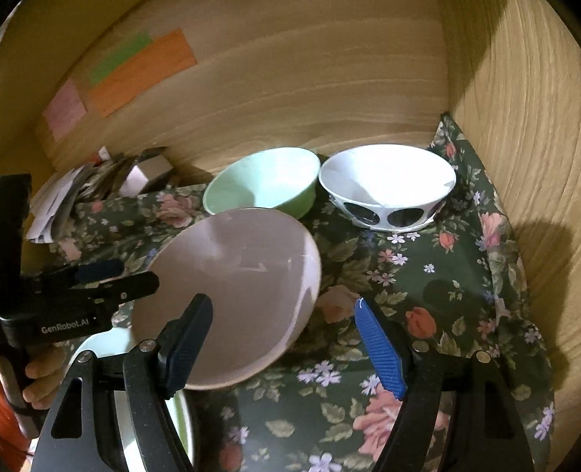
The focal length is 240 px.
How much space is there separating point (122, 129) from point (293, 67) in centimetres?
29.6

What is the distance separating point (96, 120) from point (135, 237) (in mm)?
236

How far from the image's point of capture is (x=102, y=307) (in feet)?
0.352

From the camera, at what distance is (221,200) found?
295 mm

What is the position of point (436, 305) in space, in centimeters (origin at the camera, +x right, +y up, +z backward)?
(11.9, -5.5, -15.9)

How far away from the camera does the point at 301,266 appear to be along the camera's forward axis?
17.1cm

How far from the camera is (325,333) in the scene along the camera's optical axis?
0.171m

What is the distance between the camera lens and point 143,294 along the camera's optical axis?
156 millimetres

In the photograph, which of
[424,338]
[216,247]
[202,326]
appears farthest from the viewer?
[216,247]

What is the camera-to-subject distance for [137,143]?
31.8cm

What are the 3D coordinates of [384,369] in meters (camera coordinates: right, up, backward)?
(0.035, -0.049, -0.072)

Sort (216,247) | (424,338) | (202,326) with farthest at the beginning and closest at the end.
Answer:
(216,247)
(424,338)
(202,326)

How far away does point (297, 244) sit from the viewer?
7.01 inches

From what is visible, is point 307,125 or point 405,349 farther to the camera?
point 307,125

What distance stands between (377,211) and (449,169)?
10.1cm

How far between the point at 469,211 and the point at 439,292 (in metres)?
0.126

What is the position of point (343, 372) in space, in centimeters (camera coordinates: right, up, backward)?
(3.8, -9.5, -14.3)

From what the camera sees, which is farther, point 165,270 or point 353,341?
point 165,270

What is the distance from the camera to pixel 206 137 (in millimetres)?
314

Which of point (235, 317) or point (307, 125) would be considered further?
point (307, 125)

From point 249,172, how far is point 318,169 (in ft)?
0.383

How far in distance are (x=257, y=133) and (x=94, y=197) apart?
0.880 feet

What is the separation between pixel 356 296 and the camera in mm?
187
